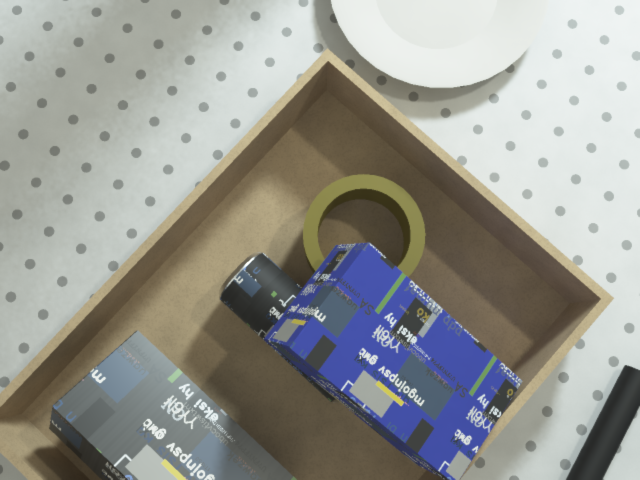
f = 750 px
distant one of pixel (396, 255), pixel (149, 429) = pixel (396, 255)
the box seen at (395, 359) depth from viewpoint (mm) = 533
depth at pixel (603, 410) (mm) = 628
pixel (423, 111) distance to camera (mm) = 676
